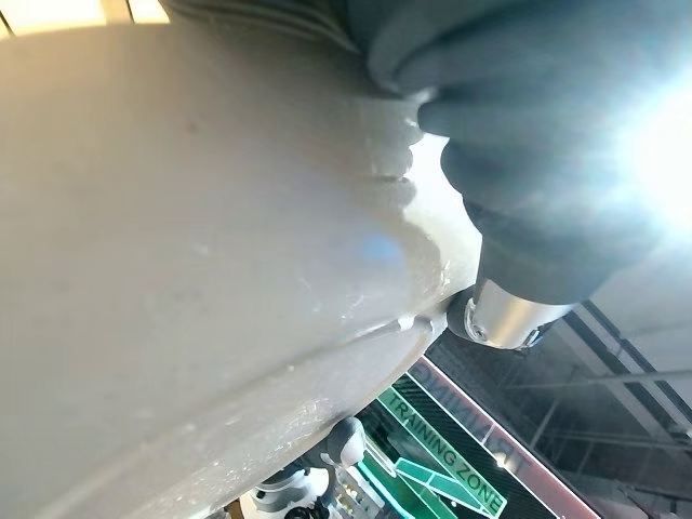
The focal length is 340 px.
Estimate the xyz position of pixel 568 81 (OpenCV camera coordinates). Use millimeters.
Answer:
(47, -43, 74)

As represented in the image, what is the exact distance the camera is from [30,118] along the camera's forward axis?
7.4 cm

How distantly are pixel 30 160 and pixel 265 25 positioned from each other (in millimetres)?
69

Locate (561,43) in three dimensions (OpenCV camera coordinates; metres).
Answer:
(0.045, -0.051, 0.074)

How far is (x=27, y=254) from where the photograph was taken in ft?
0.286

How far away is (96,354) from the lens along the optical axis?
4.32 inches

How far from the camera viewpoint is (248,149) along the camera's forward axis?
0.107 meters

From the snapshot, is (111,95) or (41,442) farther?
(41,442)

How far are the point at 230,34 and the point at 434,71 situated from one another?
0.060 metres

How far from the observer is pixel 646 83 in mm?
81

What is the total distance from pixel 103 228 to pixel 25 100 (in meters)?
0.033

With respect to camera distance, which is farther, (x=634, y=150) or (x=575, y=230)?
(x=575, y=230)

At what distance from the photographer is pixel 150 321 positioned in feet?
0.377

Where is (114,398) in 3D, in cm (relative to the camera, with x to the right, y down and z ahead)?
(-8.6, 4.3, 12.3)

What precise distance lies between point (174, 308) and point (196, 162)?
0.051m

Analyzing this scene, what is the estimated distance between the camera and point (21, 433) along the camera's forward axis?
109mm

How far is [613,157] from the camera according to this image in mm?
92

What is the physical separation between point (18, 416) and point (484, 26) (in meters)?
0.161

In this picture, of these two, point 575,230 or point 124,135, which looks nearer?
point 124,135

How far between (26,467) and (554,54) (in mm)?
196

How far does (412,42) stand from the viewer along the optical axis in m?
0.066
